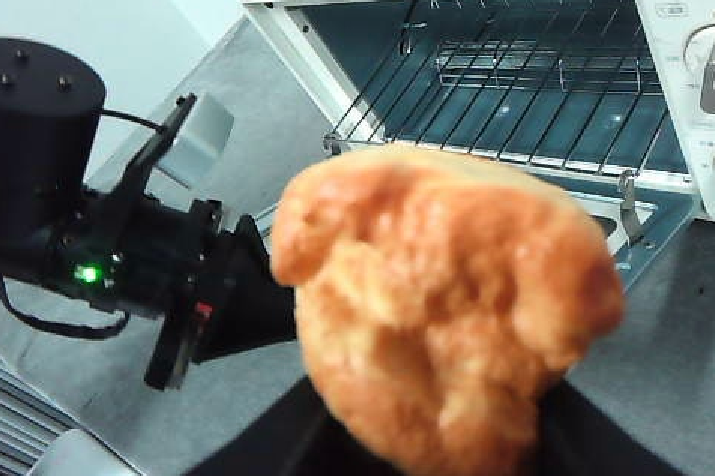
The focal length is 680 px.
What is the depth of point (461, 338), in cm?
8.4
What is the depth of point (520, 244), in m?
0.085
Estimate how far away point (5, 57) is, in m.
0.296
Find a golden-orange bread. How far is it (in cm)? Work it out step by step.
Pixel: (454, 280)
Edges: (277, 215), (558, 378)
Size in pixels = sqrt((558 - 277)**2 + (378 - 215)**2) = 325 px
Real size ~ 4.2 cm
Distance from the camera = focal length * real size / size in pixels = 680 * 4.2 / 325 = 8.8 cm
